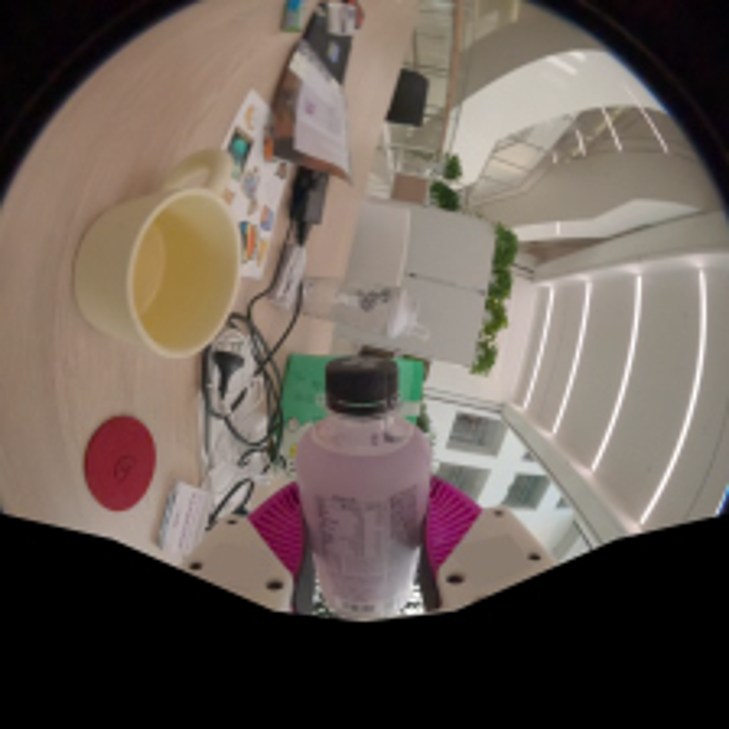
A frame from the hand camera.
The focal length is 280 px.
Operator: How far into the scene is the surface at (382, 275), counting from the camera?
Robot: 90 centimeters
Operator: Give me the range from the camera to the surface at (528, 222).
Robot: 467 centimeters
Operator: From the camera's point of view, is the surface at (291, 414) or the surface at (463, 480) farther away?
Robot: the surface at (463, 480)
Operator: I want to know how far the surface at (528, 486) is from the camera.
Robot: 573 centimeters
Operator: Measured from the camera, is the surface at (284, 408) farther than the surface at (561, 512)?
Robot: no
Operator: Find the distance between the surface at (528, 486) and the surface at (463, 480).
Robot: 178 centimeters
Operator: Compute the norm of the vector from the surface at (291, 414) to the surface at (382, 275).
Robot: 58 centimeters
